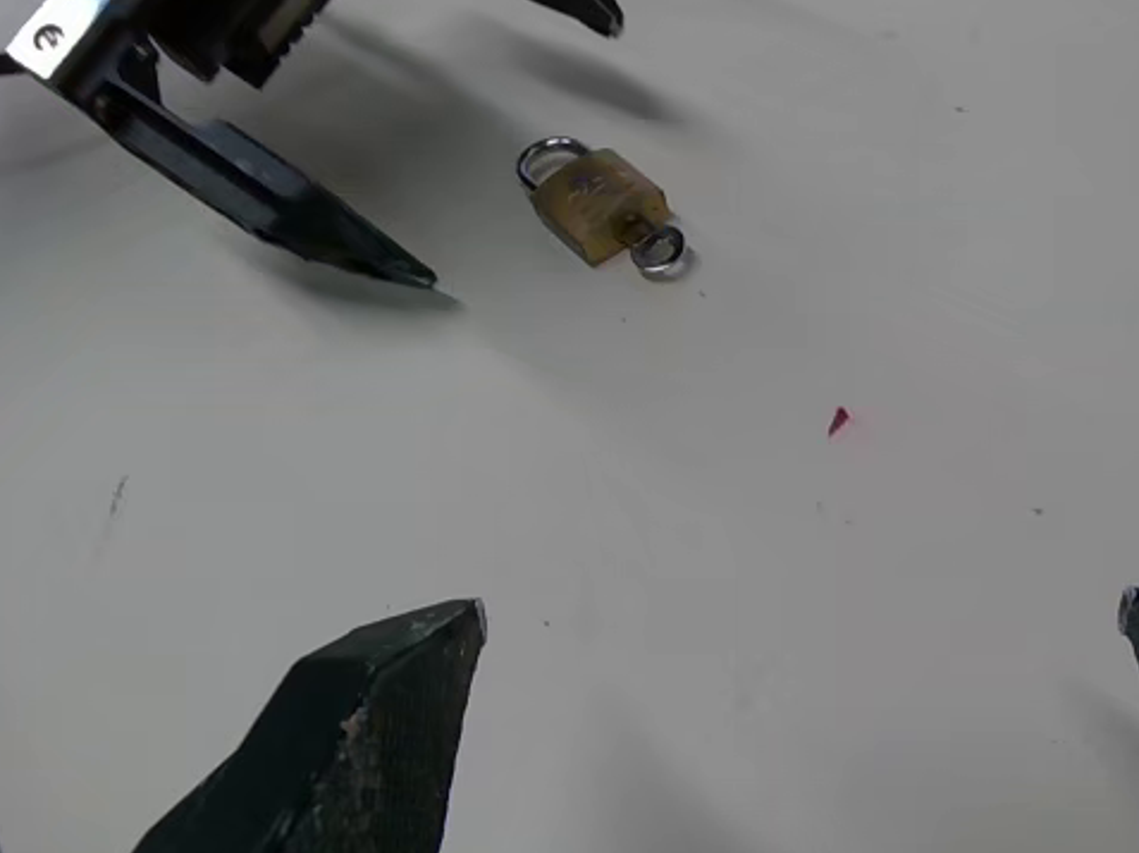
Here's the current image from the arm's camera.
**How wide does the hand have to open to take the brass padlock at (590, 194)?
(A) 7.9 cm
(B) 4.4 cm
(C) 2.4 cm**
C

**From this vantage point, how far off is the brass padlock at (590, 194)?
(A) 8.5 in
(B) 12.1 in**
A

